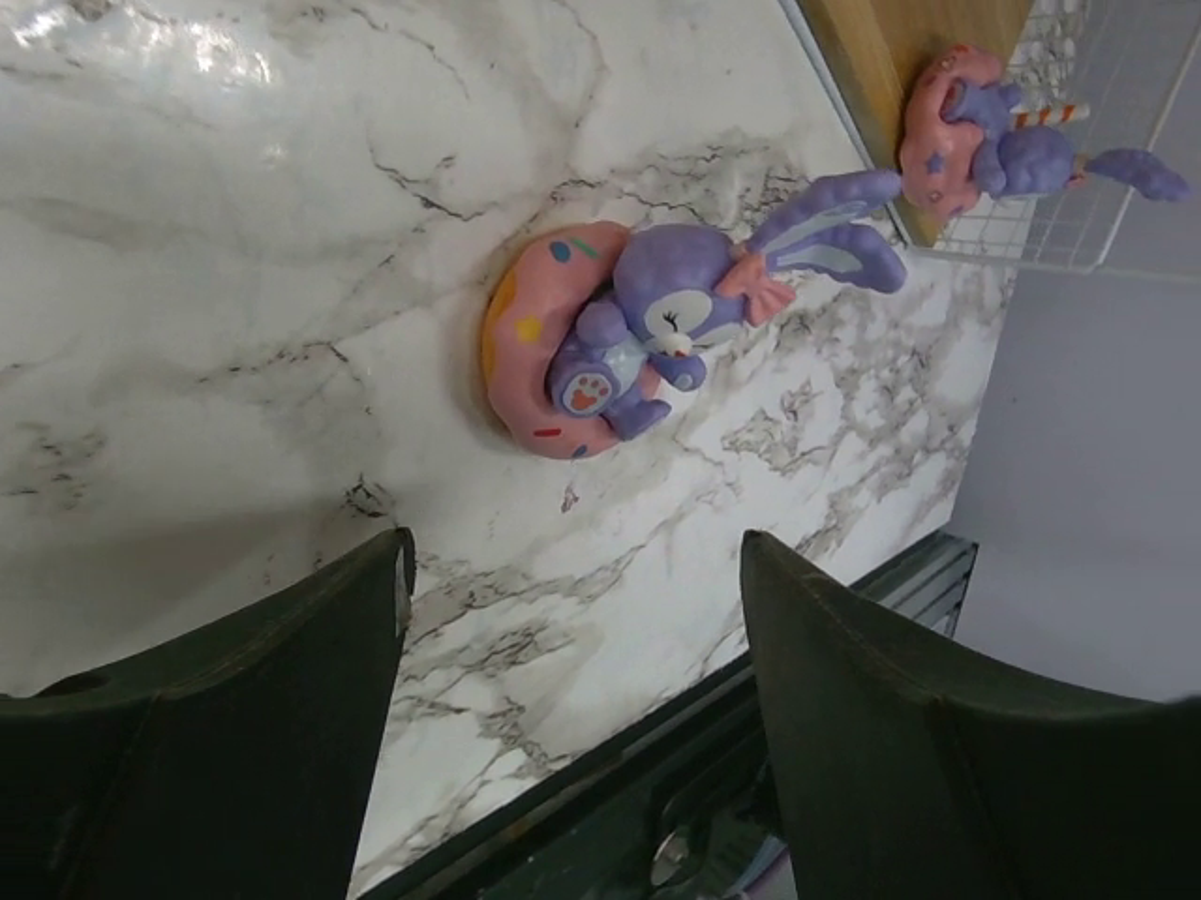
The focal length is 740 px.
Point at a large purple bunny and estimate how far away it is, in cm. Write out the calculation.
Pixel: (689, 285)
Opposite edges: (548, 384), (900, 186)
Apparent size = √((900 - 548)² + (384 - 186)²) = 404 px
True size ≈ 8.4 cm
Distance = focal length · true size / apparent size = 740 · 8.4 / 404 = 15.4 cm
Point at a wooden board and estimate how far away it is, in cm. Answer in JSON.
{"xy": [877, 45], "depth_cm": 25.1}
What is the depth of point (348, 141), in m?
0.143
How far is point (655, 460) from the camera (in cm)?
25.2
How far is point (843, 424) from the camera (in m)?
0.357
